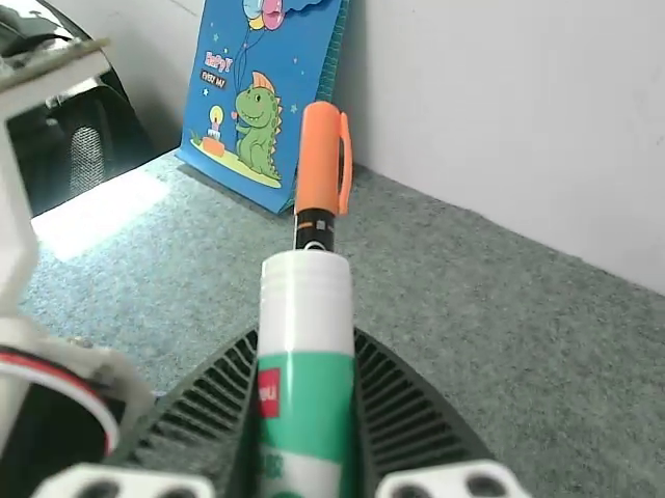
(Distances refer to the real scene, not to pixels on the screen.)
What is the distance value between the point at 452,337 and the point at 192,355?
0.21 metres

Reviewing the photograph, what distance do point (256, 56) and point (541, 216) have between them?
32.6cm

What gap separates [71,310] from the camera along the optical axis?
419 mm

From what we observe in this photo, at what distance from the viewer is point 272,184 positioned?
497 mm

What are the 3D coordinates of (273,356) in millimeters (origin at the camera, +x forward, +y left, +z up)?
(108, 16, -25)

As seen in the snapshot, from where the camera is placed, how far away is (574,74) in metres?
0.36

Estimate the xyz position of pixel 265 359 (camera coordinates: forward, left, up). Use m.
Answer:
(0.110, 0.018, -0.026)

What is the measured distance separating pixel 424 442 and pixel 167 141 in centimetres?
90.3

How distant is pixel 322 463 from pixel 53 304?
41.5 cm

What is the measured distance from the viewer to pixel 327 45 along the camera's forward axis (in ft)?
1.44

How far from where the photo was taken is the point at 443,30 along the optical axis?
0.41 meters

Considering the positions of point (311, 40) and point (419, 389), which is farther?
point (311, 40)

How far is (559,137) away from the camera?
0.39 metres

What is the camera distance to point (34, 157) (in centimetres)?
66.8

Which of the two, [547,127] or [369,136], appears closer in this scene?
[547,127]

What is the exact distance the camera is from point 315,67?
448mm

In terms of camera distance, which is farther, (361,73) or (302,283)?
(361,73)
